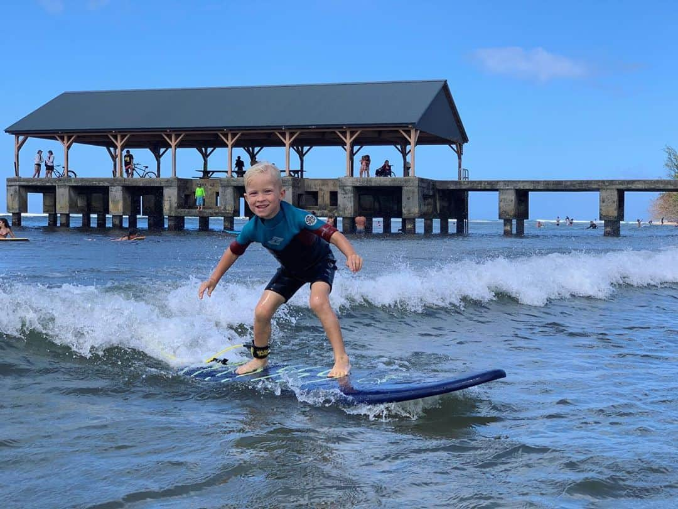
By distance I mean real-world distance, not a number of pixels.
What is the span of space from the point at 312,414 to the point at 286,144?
34347mm

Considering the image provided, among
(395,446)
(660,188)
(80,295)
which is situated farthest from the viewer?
(660,188)

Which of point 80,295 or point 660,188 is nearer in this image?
point 80,295

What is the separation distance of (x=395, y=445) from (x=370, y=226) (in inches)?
1550

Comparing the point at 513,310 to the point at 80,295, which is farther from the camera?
the point at 513,310

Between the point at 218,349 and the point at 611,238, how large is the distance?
3461cm

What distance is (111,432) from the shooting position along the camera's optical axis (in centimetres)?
444

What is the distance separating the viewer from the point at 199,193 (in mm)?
40094

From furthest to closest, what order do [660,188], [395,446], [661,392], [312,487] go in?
1. [660,188]
2. [661,392]
3. [395,446]
4. [312,487]

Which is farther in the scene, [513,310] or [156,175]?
[156,175]

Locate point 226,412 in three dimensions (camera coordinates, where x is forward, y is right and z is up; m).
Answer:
(5.03, -0.73, -1.03)

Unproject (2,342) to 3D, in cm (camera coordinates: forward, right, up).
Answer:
(676, -295, -77)

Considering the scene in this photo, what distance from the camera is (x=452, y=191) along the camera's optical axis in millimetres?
42438

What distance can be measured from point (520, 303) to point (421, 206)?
24.8 meters

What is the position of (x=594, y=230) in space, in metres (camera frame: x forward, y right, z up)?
(57.91, 19.21, 1.82)

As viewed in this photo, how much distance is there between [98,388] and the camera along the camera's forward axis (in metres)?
5.65

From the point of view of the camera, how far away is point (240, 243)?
570 cm

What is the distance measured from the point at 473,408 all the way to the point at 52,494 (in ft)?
9.37

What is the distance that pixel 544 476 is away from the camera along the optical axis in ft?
12.5

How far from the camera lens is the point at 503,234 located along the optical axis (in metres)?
44.7

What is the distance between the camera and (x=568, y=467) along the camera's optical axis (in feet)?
12.9

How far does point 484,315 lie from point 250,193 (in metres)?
6.19

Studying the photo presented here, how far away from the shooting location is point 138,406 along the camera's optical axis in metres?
5.14
